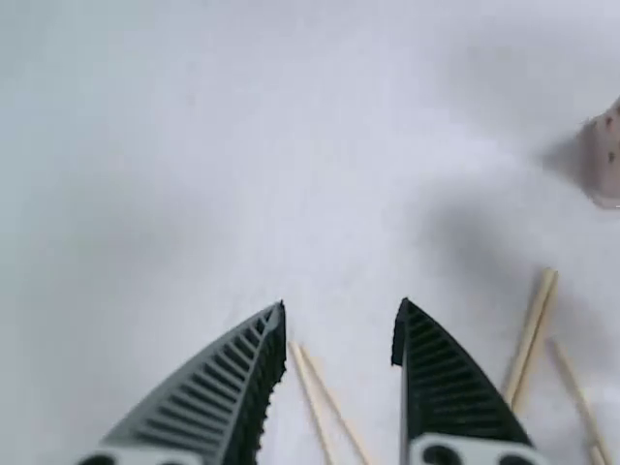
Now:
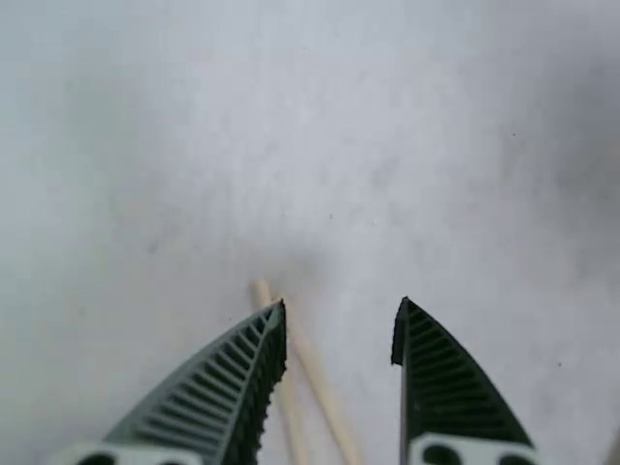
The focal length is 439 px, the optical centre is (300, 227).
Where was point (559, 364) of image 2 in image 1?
hidden
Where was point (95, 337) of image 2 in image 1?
hidden
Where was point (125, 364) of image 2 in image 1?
hidden
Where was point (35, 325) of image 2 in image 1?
[160, 372]
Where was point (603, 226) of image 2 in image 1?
[458, 291]
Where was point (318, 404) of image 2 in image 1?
[320, 401]
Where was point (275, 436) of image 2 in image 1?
[298, 421]
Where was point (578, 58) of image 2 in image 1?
[438, 203]
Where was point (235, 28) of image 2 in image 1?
[257, 198]
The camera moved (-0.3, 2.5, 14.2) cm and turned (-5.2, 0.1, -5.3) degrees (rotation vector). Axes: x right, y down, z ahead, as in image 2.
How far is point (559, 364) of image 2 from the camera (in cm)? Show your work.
In image 1: hidden, so can't triangulate
Depth ≈ 14.9 cm
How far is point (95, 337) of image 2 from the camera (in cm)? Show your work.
In image 1: hidden, so can't triangulate
Depth ≈ 16.5 cm
